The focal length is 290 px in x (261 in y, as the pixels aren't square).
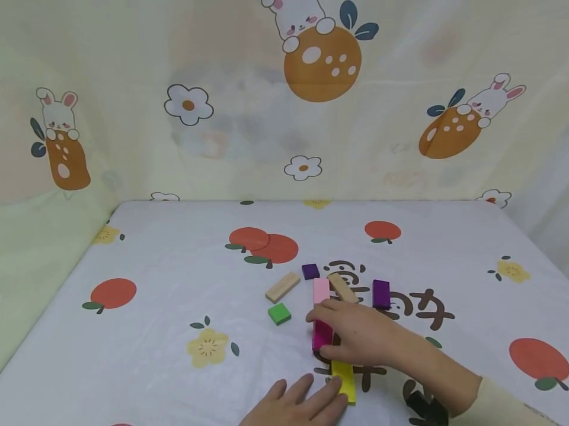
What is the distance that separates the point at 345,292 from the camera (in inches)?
21.49

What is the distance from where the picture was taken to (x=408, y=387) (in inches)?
16.94

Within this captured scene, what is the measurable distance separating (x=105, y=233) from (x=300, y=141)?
508 millimetres

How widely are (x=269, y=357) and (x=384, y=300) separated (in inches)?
9.12

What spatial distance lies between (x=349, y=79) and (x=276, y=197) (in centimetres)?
36.2

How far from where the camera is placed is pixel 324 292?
54.6cm

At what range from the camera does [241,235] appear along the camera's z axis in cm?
68.3

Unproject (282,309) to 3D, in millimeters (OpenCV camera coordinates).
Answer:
(-4, 190, 513)

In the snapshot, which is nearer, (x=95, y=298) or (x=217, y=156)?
(x=95, y=298)

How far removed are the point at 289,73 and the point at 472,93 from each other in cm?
36.8

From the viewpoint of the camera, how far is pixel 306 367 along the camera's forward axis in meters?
0.450

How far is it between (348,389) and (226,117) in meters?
0.557

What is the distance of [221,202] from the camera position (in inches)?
31.09

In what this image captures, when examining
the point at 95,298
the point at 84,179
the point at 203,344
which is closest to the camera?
the point at 203,344

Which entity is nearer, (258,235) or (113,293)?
(113,293)

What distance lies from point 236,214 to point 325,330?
40.1 centimetres

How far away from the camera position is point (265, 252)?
63.8 centimetres

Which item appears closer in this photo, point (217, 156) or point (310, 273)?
point (310, 273)

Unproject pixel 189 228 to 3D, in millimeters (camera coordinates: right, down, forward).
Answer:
(-231, 43, 700)

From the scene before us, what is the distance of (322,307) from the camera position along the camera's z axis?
0.436 metres

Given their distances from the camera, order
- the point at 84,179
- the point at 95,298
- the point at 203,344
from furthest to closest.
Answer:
the point at 84,179, the point at 95,298, the point at 203,344

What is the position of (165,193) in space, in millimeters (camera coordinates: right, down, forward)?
(-312, -56, 759)

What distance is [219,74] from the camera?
51.6 centimetres
